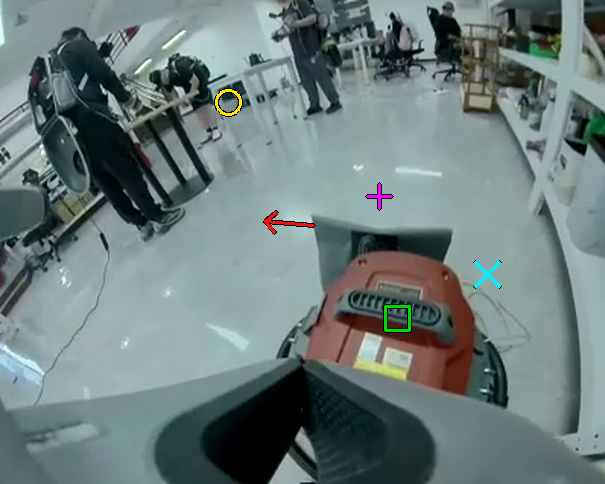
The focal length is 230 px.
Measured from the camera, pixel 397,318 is 23cm away.
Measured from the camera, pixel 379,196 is 114cm away.
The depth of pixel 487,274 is 66cm.
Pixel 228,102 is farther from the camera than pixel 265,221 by 389cm.
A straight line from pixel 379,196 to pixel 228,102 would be 567cm long.
